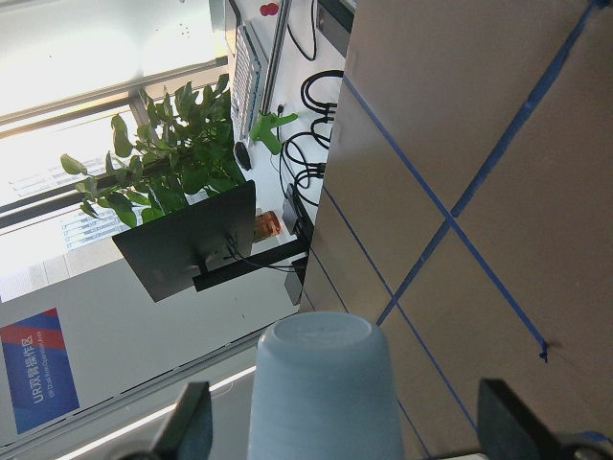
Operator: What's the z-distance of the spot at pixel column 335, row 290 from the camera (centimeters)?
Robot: About 94.6 centimeters from the camera.
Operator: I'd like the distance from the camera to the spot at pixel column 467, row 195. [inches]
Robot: Estimated at 17.4 inches.
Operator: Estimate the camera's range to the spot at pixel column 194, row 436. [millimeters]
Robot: 125 millimeters.
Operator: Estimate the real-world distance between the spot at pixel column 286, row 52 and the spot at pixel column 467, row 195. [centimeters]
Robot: About 59.5 centimeters, straight-line.
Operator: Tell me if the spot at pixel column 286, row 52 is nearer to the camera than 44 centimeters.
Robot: no
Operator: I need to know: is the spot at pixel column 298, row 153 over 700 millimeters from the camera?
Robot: yes
